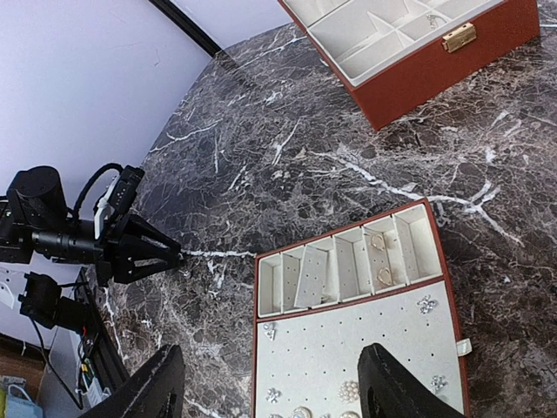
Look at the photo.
Prompt: Tell me which way, left or right, the TCP should go for the wooden box at pixel (416, 30).
Response: right

Prompt: Tell me which way, left or right, the TCP should go for the jewelry at pixel (349, 392).
Response: right

Prompt: How far ahead along the tool axis is the jewelry at pixel (349, 392) from the TCP? Report lengths in meters. Number only.
Response: 0.033

Prompt: vertical distance from gripper axis to the wooden box at pixel (416, 30) (gripper frame)? Report lengths in meters. Number only. Positive means up.
Response: +0.154

